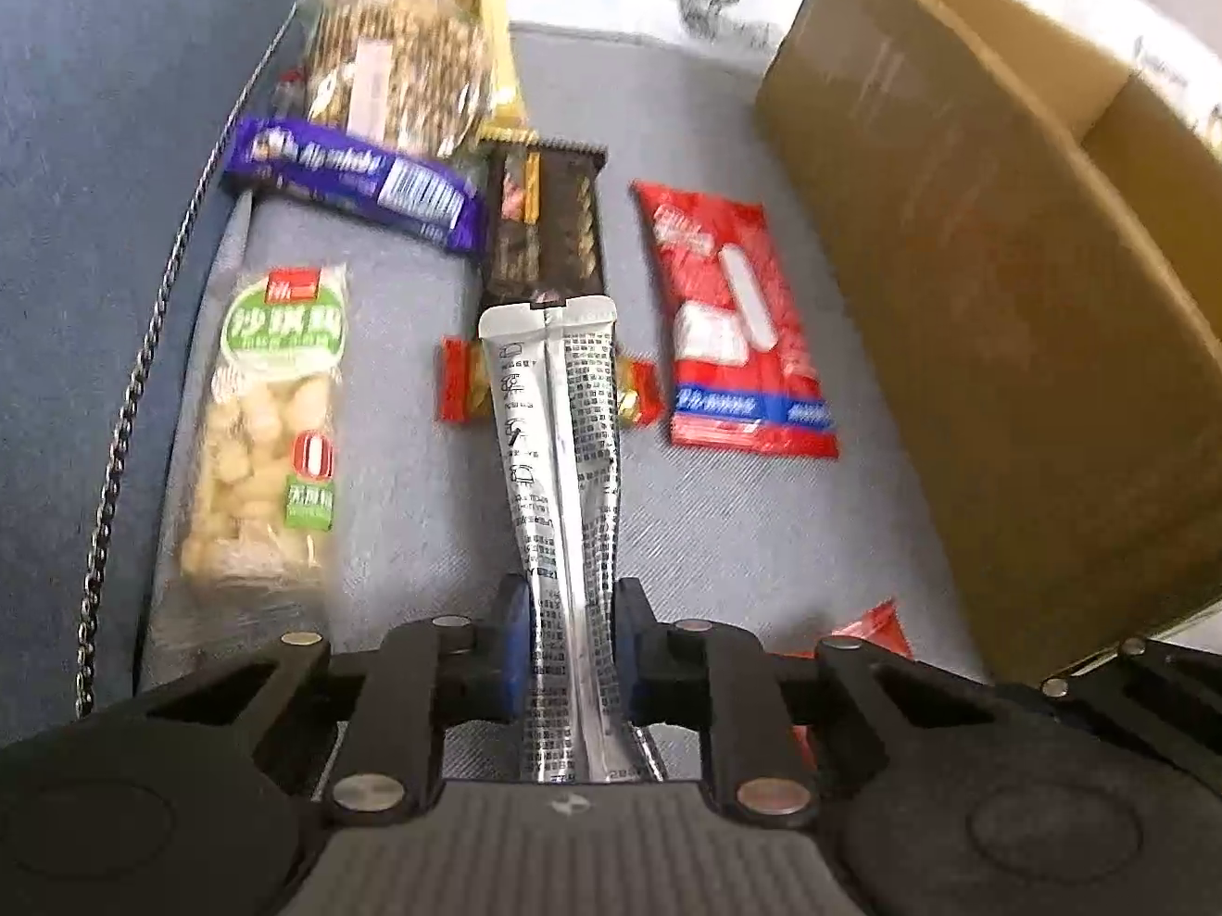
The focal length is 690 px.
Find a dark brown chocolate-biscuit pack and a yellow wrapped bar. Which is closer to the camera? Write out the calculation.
Dark brown chocolate-biscuit pack: at (545, 225), depth ≈ 25.1 cm
Yellow wrapped bar: at (498, 49), depth ≈ 28.7 cm
Comparison: 25.1 < 28.7
Closer to the camera: dark brown chocolate-biscuit pack
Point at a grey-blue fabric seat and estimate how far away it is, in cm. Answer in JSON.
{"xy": [401, 494], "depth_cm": 19.7}
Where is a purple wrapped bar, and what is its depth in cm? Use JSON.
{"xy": [355, 179], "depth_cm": 23.7}
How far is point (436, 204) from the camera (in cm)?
24.3
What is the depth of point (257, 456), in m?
0.167
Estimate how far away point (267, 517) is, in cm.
15.8
